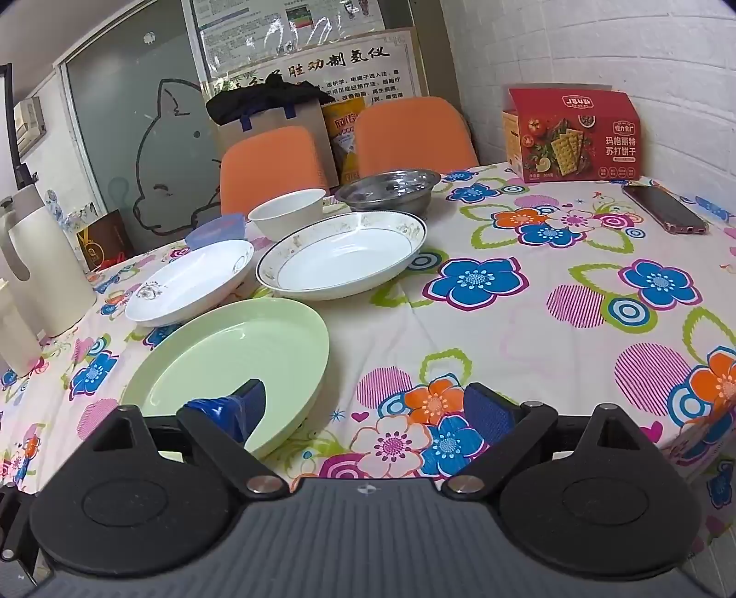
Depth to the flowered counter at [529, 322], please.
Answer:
I'd say 229 millimeters.
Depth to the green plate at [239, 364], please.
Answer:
I'd say 262 millimeters.
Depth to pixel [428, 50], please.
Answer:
I'd say 1171 millimeters.
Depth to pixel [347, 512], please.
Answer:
I'd say 49 millimeters.
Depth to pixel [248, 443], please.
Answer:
I'd say 192 millimeters.
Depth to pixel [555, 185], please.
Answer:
I'd say 458 millimeters.
